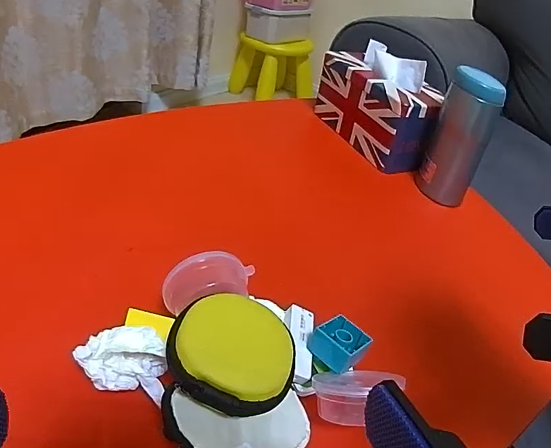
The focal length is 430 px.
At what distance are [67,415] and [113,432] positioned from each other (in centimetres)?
3.2

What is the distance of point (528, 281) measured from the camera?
0.42m

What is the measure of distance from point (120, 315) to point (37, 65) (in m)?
1.01

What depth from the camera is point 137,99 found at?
1296 millimetres

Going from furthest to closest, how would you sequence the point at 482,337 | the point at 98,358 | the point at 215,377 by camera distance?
the point at 482,337 > the point at 98,358 > the point at 215,377

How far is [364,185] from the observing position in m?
0.49

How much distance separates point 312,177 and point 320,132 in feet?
0.38

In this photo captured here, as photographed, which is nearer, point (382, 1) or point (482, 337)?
point (482, 337)

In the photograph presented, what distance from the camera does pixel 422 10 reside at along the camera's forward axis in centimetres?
136.0

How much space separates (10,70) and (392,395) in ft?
3.94

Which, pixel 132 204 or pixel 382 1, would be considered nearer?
pixel 132 204

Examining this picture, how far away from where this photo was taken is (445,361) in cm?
32.0

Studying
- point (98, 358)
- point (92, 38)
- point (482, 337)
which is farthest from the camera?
point (92, 38)

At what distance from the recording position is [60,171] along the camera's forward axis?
1.365 feet

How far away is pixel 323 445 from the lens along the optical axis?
0.25m

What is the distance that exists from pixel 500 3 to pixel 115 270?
1.08 m

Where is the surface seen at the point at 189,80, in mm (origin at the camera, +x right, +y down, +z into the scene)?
(-279, -504, 1432)

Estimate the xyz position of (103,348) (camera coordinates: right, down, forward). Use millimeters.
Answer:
(-102, 74, 236)

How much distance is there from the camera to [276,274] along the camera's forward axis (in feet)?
1.17

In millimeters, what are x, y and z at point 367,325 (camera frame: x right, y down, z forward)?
(75, 78, 334)

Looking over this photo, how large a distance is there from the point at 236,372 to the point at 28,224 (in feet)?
0.83

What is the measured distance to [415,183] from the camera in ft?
1.72

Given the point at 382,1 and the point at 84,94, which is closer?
the point at 84,94
